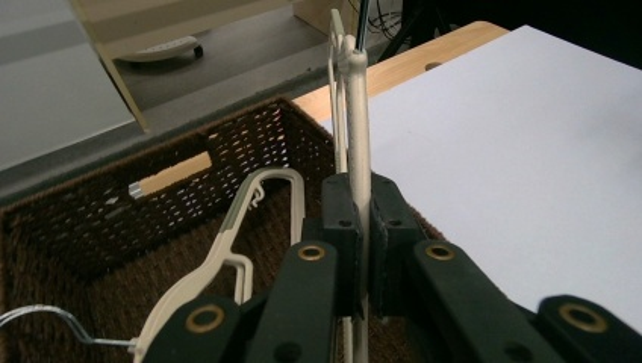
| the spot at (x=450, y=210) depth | 39 cm |
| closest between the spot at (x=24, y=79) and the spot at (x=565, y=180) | The spot at (x=565, y=180) |
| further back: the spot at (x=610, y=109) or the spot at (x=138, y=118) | The spot at (x=138, y=118) |
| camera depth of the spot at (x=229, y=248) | 30 cm |
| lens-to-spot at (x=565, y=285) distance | 33 cm |
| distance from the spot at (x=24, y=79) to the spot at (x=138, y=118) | 37 cm |
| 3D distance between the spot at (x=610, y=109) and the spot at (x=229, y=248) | 60 cm |
